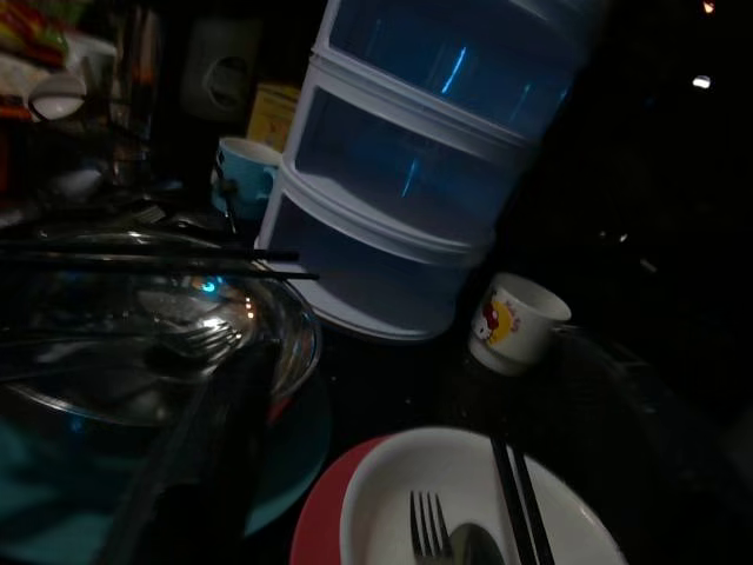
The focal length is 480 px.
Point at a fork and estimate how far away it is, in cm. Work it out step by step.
Position in the image: (427, 520)
Edge pixels: (411, 530), (445, 525)
Span in pixels = sqrt((445 - 411)^2 + (530 - 525)^2) = 34 px
Real span: about 2.0 cm
Distance from the camera = focal length * real span / span in pixels = 480 * 2.0 / 34 = 28.2 cm
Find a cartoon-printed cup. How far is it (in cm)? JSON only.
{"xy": [519, 312], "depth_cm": 44.9}
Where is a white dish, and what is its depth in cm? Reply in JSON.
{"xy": [445, 462], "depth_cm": 28.2}
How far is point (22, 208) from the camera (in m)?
0.40
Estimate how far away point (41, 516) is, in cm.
20.5
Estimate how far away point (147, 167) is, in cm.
55.6
